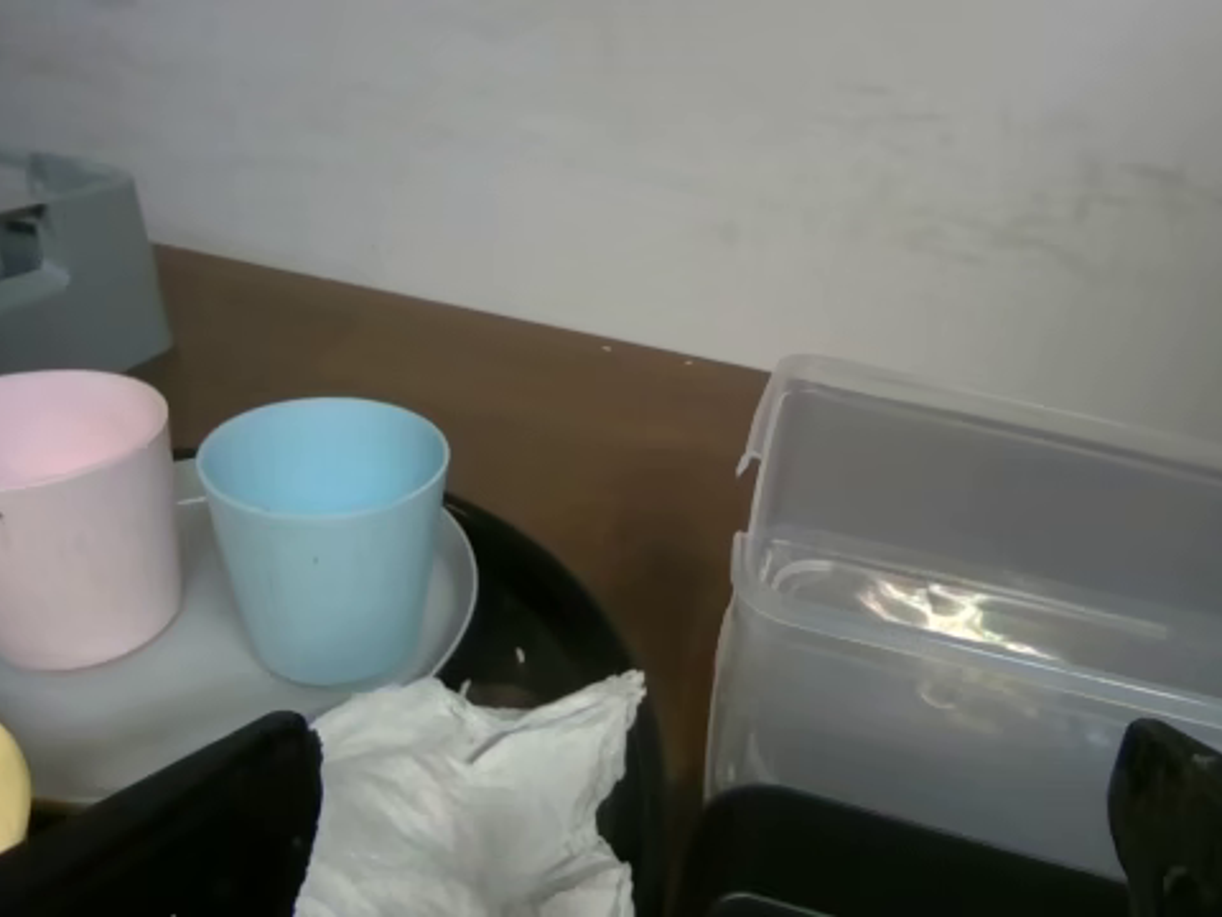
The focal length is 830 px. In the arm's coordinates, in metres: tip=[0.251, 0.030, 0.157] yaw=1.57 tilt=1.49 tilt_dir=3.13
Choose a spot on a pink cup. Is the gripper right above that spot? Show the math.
Pink cup: pixel (36, 447)
Where the gripper would land: below the image
Gap right in the image ~ -0.223 m
Gap up in the image ~ 0.180 m
Image right, in the arm's axes = (cos(yaw), sin(yaw)) = (cos(1.57), sin(1.57)) = (0.001, 1.000)
Image up, in the arm's axes = (-sin(yaw), cos(yaw)) = (-1.000, 0.001)
Move = gap right * image right + gap up * image up = -0.223 * (0.001, 1.000) + 0.180 * (-1.000, 0.001) = (-0.180, -0.223) m
Goal = tip + move = (0.251, 0.030) + (-0.180, -0.223) = (0.071, -0.193) m
Distance to move = sqrt((-0.180)**2 + (-0.223)**2) = 0.287 m
Lined up (within 0.02 m)? 0.287 >= 0.02, so no
